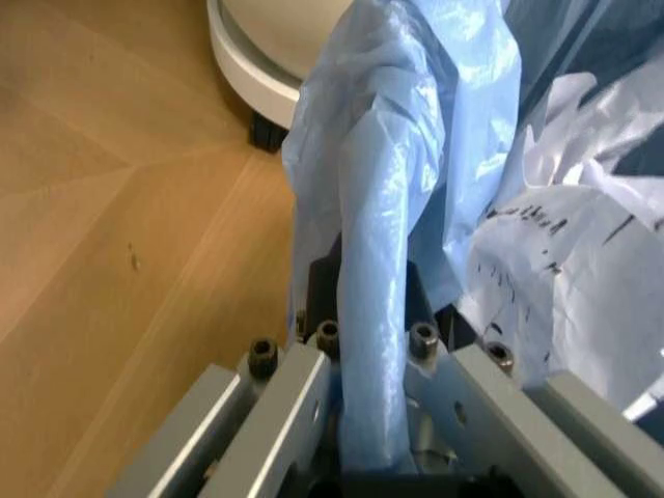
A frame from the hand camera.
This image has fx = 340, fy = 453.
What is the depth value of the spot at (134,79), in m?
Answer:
roughly 0.560 m
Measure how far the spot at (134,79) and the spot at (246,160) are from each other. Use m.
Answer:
roughly 0.227 m
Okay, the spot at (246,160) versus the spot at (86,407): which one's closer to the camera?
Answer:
the spot at (86,407)
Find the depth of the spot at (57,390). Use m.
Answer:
roughly 0.385 m
